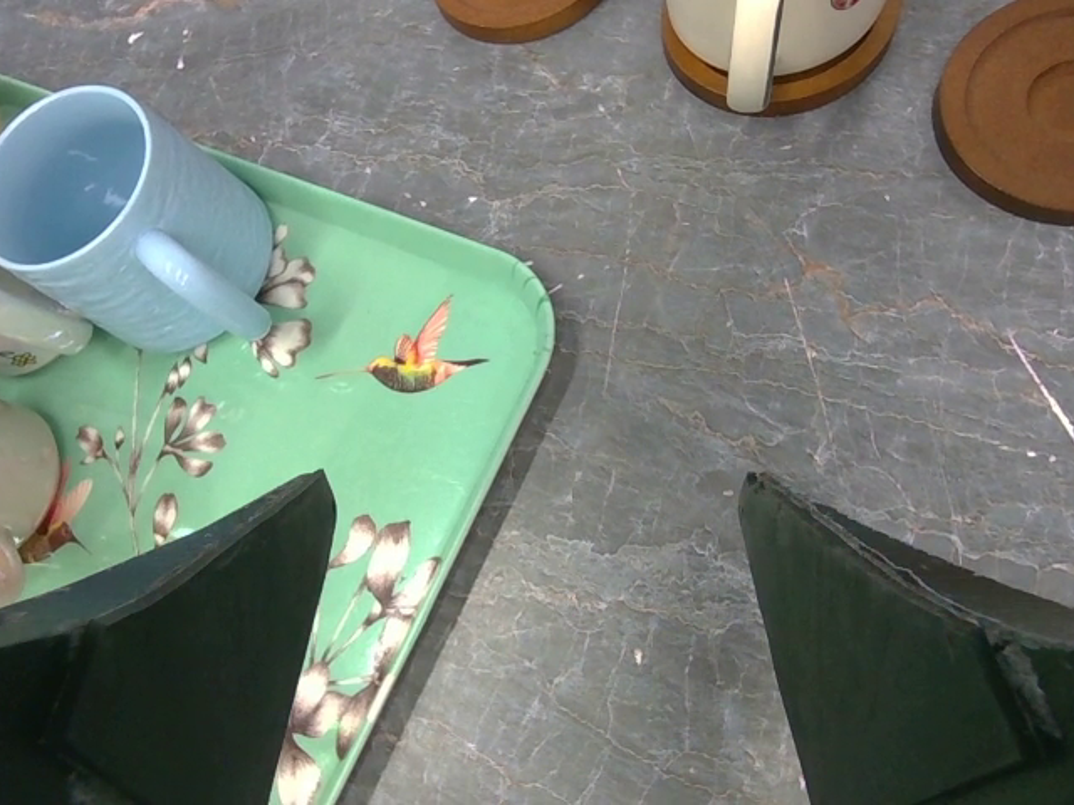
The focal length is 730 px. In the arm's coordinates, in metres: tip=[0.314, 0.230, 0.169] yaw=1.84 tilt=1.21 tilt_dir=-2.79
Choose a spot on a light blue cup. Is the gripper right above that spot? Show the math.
Light blue cup: pixel (108, 238)
Where the gripper would land: (623, 561)
Error right in the image ≈ -0.193 m
Error up in the image ≈ 0.123 m
Image right, in the arm's axes = (cos(yaw), sin(yaw)) = (cos(1.84), sin(1.84)) = (-0.266, 0.964)
Image up, in the arm's axes = (-sin(yaw), cos(yaw)) = (-0.964, -0.266)
Move = error right × image right + error up × image up = -0.193 × (-0.266, 0.964) + 0.123 × (-0.964, -0.266) = (-0.067, -0.219) m
Goal = tip + move = (0.314, 0.230) + (-0.067, -0.219) = (0.247, 0.011) m
Length of the move = √((-0.067)² + (-0.219)²) = 0.229 m
Lined up (within 0.02 m)? 0.229 ≥ 0.02, so no
